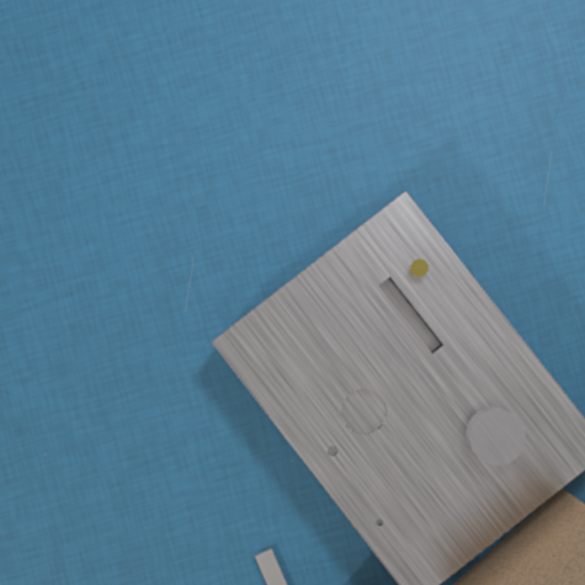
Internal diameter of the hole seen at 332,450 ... 6 mm
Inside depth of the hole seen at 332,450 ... 5 mm
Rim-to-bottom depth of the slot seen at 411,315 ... 16 mm
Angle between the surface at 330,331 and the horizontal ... 0°
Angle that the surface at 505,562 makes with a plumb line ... 0°
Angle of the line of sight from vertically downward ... 4°
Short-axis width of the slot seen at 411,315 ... 9 mm
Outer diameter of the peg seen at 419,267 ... 11 mm
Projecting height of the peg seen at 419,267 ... 6 mm
